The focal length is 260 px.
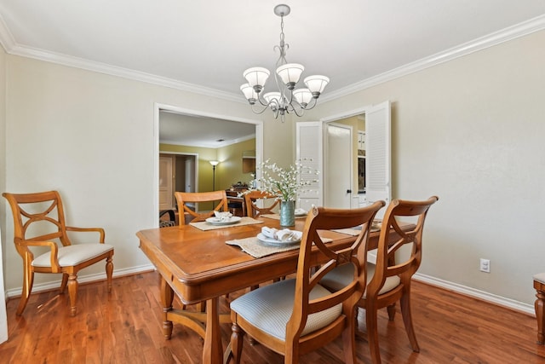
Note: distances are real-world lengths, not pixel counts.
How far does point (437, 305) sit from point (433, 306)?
49 millimetres

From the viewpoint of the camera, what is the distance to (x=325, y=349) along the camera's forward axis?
163cm

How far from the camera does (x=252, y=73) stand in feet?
6.21

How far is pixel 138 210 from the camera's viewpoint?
2994mm

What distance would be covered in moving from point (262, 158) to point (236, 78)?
127 centimetres

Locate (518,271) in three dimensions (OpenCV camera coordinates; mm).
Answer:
(2058, 749, 2154)

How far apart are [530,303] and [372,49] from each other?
8.38 feet

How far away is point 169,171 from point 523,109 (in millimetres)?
8474

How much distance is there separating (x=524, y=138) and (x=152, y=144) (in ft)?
11.9

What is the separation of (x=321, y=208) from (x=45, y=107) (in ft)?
9.85

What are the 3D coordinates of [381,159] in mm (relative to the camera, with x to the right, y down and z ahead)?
(1268, -257, 2980)

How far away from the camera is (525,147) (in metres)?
2.12

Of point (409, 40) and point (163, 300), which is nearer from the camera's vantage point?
point (163, 300)

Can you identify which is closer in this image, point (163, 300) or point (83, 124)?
point (163, 300)

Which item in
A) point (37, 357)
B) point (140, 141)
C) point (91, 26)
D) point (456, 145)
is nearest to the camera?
point (37, 357)

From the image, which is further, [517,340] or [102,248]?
[102,248]

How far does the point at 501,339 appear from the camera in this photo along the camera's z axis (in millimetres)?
1729

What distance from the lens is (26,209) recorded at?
244 centimetres

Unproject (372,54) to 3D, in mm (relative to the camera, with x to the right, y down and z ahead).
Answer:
(1002, -1279, 2574)

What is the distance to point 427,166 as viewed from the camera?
2.71 meters

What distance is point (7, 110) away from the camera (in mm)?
2361

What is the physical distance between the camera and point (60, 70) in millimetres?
2592

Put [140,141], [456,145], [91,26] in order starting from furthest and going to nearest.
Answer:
[140,141]
[456,145]
[91,26]
